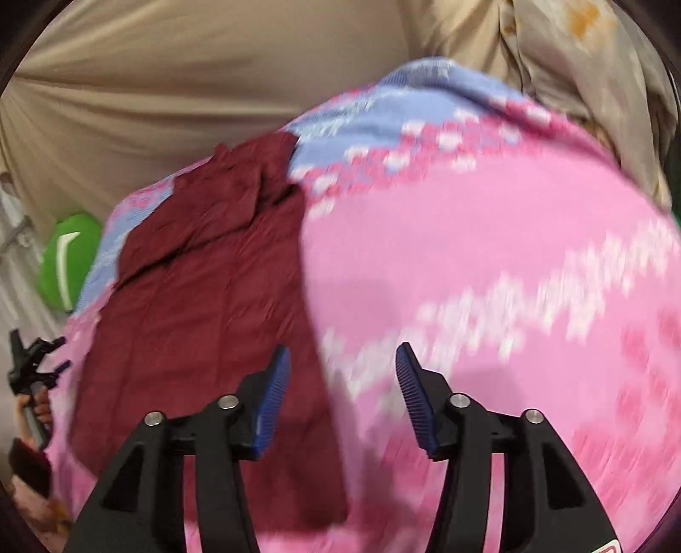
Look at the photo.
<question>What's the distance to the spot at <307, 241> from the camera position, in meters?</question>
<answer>0.270 m.</answer>
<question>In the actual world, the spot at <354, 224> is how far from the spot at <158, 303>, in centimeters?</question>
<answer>24.8 cm.</answer>
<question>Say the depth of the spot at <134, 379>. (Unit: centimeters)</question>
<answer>19.4 cm.</answer>
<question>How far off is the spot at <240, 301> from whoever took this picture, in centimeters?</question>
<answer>21.5 cm.</answer>
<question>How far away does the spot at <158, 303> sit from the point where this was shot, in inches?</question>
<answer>10.2 in.</answer>
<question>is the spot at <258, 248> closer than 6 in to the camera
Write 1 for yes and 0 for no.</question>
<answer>0</answer>
